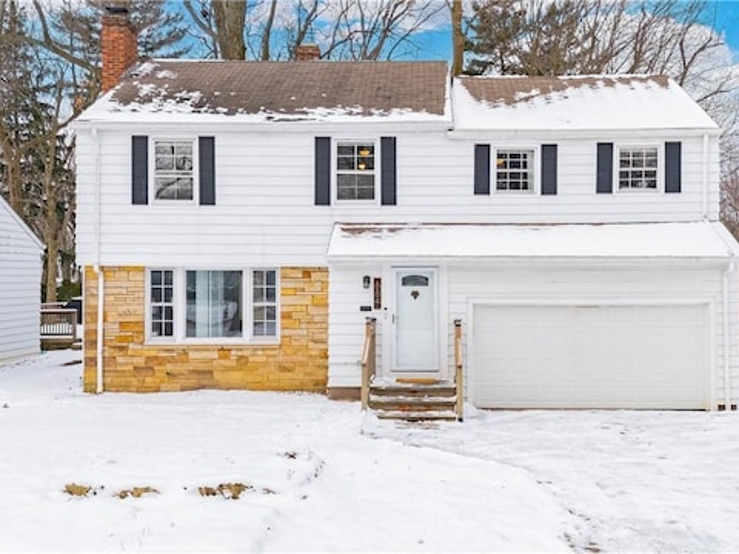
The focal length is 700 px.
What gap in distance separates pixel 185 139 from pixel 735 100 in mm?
23750

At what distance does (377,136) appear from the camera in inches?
551

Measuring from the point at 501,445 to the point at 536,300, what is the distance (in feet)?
12.7

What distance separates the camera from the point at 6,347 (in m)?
20.1

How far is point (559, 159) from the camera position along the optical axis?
544 inches

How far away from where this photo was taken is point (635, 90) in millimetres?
15469

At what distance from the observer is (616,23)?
25226 millimetres

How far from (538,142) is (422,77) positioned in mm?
3641

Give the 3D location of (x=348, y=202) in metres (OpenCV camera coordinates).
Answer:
(-0.41, -1.50, 14.06)

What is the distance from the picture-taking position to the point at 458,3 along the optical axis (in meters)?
25.7

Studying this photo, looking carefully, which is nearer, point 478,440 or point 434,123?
point 478,440

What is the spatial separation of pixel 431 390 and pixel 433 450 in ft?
8.59

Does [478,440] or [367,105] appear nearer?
[478,440]

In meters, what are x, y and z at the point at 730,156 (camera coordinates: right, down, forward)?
(15.90, -5.33, 29.65)

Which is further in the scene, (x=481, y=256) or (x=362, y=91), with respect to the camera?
(x=362, y=91)

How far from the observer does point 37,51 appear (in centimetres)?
3043

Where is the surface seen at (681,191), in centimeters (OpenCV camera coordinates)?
(625, -172, 1357)

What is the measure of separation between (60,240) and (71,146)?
30.2 feet

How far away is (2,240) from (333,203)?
1109cm

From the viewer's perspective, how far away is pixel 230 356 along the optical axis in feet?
46.4

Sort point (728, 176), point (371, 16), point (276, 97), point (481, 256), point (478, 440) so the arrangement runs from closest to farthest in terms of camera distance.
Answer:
point (478, 440) < point (481, 256) < point (276, 97) < point (371, 16) < point (728, 176)

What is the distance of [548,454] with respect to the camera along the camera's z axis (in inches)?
380

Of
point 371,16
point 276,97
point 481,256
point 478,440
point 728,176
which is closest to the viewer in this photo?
point 478,440
